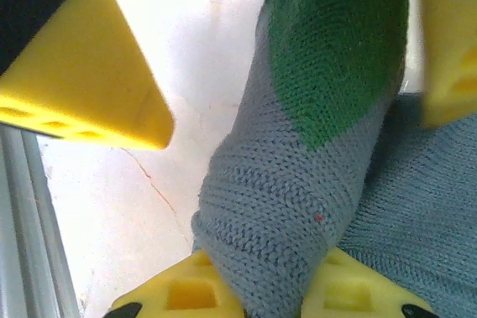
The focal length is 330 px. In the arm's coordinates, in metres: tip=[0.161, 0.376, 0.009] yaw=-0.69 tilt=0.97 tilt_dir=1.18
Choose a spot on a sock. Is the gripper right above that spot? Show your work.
Sock: at (280, 192)
Where the gripper would land: (271, 268)
Offset right in the picture: about 0.016 m
Offset up in the picture: about 0.011 m
Picture right, in the arm's axes = (cos(yaw), sin(yaw)) = (cos(-0.69), sin(-0.69)) = (0.771, -0.637)
Picture up, in the arm's axes = (-sin(yaw), cos(yaw)) = (0.637, 0.771)
Move = offset right * picture right + offset up * picture up = 0.016 * (0.771, -0.637) + 0.011 * (0.637, 0.771) = (0.019, -0.002) m
Target = tip + move = (0.161, 0.376) + (0.019, -0.002) = (0.180, 0.374) m
Length of the move = sqrt(0.019^2 + (-0.002)^2) = 0.019 m
Lined up (within 0.02 m)? 0.019 < 0.02, so yes
